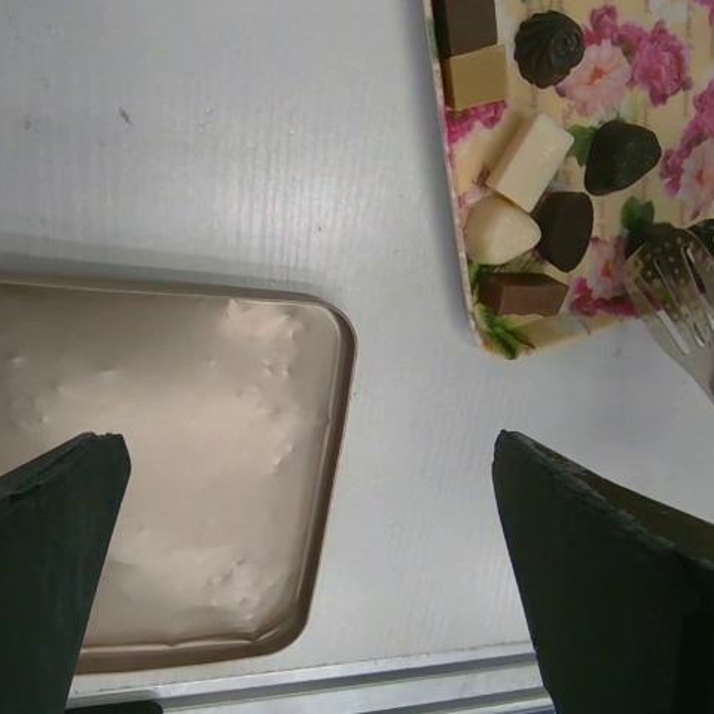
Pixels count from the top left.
Q: Starting from the centre of the picture, which direction leads toward the brown chocolate at 518,293, right or left?
A) left
B) right
A: B
Q: Would nudging the brown chocolate at 518,293 a little to the right in the camera's view make the gap between the brown chocolate at 518,293 and the gripper larger or smaller?
A) larger
B) smaller
A: A
